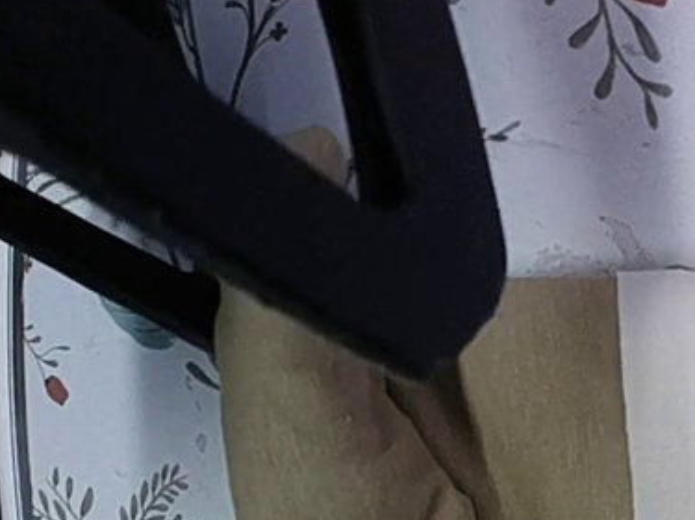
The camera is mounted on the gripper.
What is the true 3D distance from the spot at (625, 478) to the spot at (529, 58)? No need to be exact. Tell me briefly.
7 cm
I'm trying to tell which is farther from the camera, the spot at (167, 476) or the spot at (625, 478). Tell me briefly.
It would be the spot at (167, 476).
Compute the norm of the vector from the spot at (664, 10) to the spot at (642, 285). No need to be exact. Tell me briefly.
I'd say 5 cm.
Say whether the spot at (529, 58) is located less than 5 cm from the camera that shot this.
nope
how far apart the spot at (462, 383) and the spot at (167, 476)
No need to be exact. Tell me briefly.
Best guess: 7 cm.
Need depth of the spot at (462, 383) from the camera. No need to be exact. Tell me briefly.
That's 10 cm.
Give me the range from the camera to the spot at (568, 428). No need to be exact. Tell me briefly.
That's 9 cm.
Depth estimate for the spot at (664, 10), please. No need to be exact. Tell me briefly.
Approximately 10 cm.
